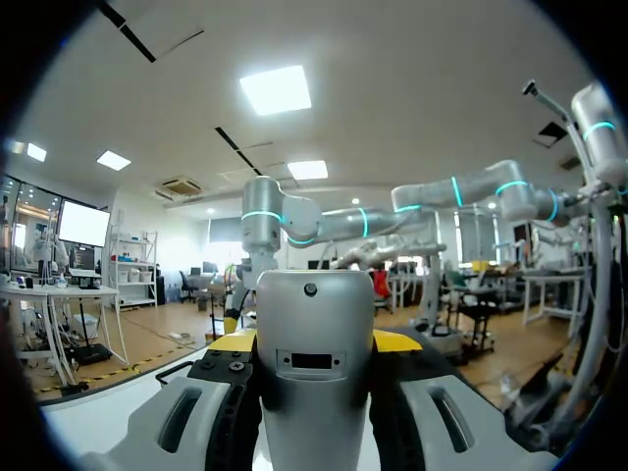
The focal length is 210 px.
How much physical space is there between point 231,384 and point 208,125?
2.692 metres

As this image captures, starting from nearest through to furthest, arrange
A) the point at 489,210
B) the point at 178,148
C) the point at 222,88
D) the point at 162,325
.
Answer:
1. the point at 222,88
2. the point at 178,148
3. the point at 162,325
4. the point at 489,210

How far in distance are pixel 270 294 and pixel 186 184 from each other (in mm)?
4466

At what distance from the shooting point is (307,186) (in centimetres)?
406.3

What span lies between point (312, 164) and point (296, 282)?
332.0cm

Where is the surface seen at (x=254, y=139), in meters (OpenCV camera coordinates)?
(-0.843, -1.351, 2.401)

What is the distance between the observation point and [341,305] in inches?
2.92

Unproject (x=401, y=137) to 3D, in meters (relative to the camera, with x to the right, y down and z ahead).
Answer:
(1.100, -1.392, 2.351)

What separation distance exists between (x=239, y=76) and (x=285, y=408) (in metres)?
2.122

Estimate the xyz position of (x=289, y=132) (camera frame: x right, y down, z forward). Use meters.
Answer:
(-0.362, -1.377, 2.334)

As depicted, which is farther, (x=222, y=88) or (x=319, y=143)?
(x=319, y=143)

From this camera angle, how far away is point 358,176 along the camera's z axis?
3.607 metres

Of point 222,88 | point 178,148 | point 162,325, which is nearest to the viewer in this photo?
point 222,88

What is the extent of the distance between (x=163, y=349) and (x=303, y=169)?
3.354 m

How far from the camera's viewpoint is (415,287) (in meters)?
4.023

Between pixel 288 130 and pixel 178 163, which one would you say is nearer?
pixel 288 130

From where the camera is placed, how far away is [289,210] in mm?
515

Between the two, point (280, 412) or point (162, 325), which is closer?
point (280, 412)

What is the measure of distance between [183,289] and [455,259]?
23.022ft

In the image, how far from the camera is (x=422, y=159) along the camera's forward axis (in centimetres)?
283.0

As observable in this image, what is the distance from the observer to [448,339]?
5.141 feet

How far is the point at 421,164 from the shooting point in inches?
118.03

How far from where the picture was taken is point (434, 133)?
214.0 centimetres
